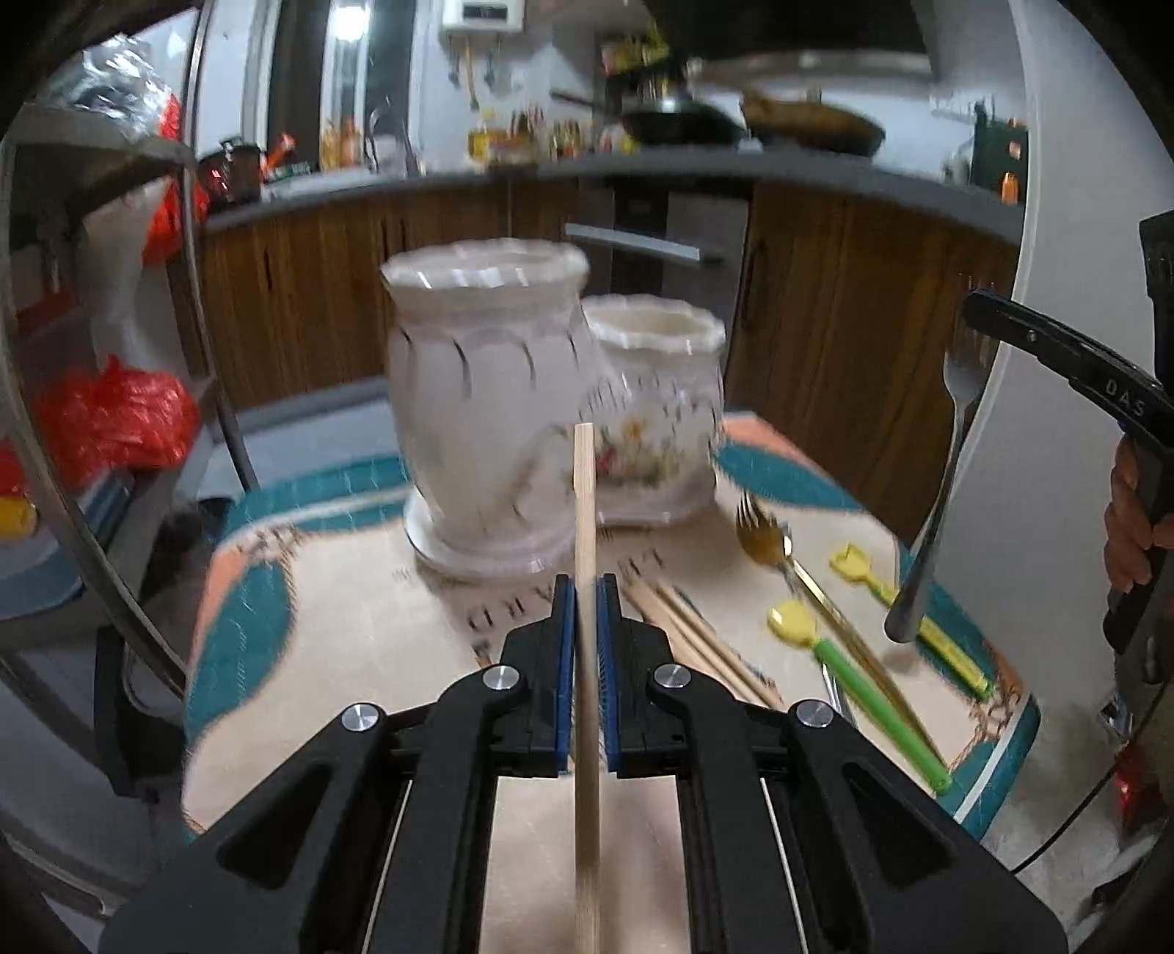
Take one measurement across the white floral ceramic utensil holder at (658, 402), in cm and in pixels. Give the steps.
Real size ≈ 13.1 cm
Edge pixels: (652, 296), (669, 523)
Apparent size = √((669 − 652)² + (523 − 296)²) = 228 px
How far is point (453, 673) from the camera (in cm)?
18.2
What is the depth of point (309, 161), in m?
1.311
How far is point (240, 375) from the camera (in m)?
1.184
